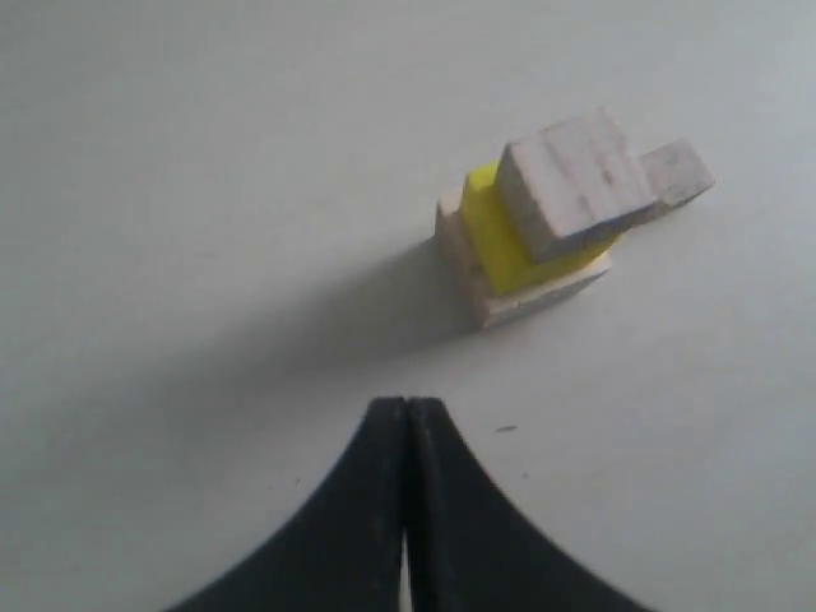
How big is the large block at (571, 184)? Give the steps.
True size ≈ 5.9 cm
Edges: (509, 211), (634, 159)
Apparent size = √((634 - 509)² + (211 - 159)²) = 135 px
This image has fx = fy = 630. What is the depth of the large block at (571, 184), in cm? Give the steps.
Depth = focal length · true size / apparent size = 630 · 5.9 / 135 = 27.5 cm
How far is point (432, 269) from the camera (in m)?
0.454
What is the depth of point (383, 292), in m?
0.451
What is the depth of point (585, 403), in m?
0.432
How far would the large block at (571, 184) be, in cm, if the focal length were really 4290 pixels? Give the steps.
Depth = focal length · true size / apparent size = 4290 · 5.9 / 135 = 187.5 cm
